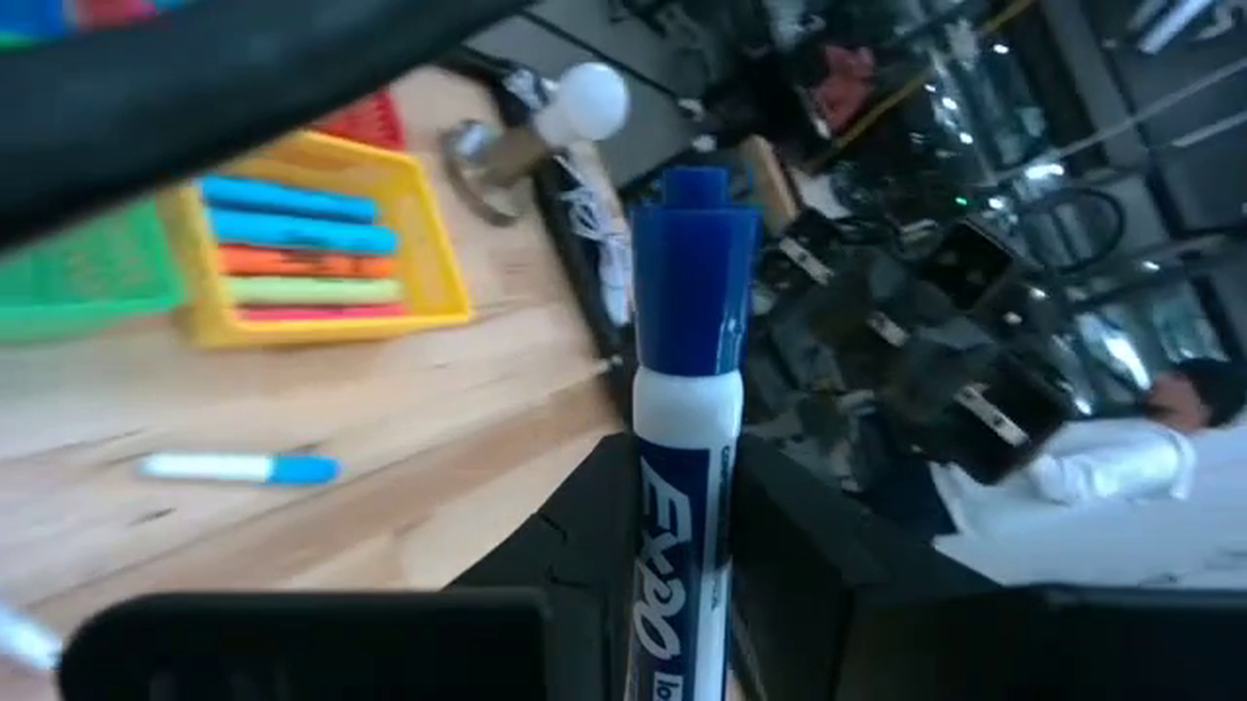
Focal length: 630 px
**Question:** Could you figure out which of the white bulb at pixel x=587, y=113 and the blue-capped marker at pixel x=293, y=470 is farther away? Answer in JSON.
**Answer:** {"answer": "white bulb"}

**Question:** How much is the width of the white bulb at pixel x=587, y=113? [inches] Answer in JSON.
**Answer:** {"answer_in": 2.2}

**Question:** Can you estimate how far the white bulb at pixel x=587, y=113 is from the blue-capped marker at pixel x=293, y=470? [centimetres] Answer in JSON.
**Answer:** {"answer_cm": 33.8}

